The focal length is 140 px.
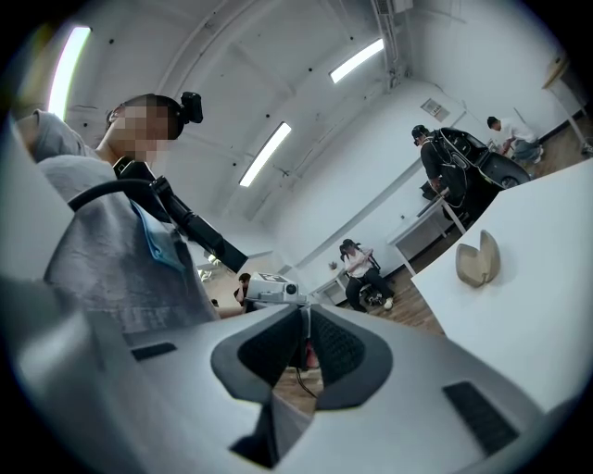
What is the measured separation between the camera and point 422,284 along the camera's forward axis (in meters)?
0.384

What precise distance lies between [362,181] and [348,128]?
1256 millimetres

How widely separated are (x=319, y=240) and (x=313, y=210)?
1.989 ft

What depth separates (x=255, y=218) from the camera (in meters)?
3.213

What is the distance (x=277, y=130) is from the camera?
1641 mm

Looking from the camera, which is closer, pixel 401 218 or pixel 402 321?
pixel 402 321

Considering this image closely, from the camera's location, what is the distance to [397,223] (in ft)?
6.961

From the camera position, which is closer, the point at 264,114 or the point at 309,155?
the point at 264,114

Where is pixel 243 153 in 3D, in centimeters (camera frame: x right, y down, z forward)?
(-92.3, -133.2, 203.5)

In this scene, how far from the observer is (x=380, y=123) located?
214.5cm

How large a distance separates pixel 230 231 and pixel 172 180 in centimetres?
133.2

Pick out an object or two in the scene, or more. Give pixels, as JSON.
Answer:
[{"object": "case", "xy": [480, 259]}]

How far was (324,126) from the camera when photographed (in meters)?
2.320

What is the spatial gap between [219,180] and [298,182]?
159.0 centimetres

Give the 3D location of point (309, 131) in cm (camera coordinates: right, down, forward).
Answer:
(18.0, -191.2, 228.5)

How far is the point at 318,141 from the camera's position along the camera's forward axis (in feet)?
8.138

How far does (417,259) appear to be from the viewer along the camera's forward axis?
6.551ft

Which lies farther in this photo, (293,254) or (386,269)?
(293,254)
